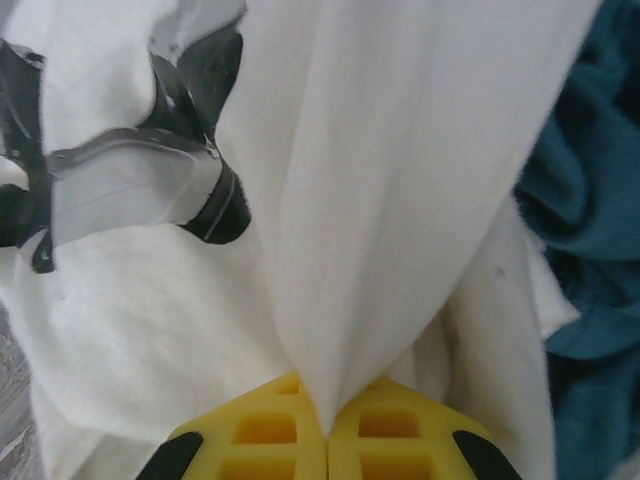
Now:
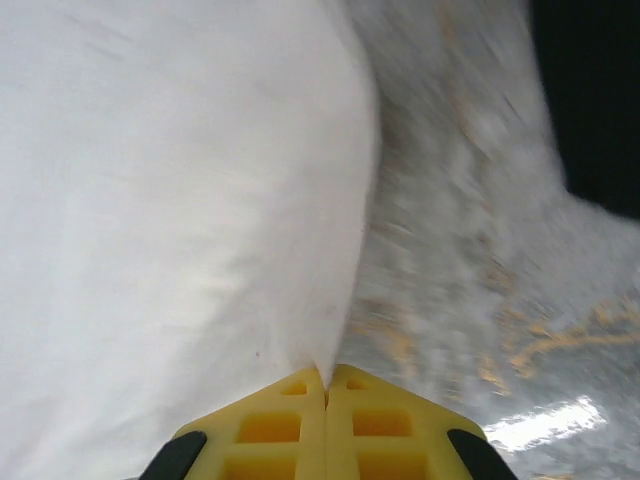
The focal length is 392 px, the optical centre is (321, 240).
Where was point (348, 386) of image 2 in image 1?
on the gripper
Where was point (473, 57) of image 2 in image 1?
out of view
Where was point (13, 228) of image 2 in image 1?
out of view
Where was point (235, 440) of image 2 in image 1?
on the gripper
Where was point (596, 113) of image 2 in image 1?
out of view
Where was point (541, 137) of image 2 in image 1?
out of view
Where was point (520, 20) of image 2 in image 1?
out of view
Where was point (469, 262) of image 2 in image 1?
out of view
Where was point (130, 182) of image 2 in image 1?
out of view
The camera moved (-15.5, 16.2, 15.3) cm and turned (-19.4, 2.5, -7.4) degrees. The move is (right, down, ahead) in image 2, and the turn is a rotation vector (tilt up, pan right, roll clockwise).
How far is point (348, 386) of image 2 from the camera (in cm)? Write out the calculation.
Match in image 1: it moves with the camera, so can't triangulate
Estimated depth ≈ 8.2 cm
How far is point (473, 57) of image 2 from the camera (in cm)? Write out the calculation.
Match in image 1: out of view, so can't triangulate
Estimated depth ≈ 14.4 cm
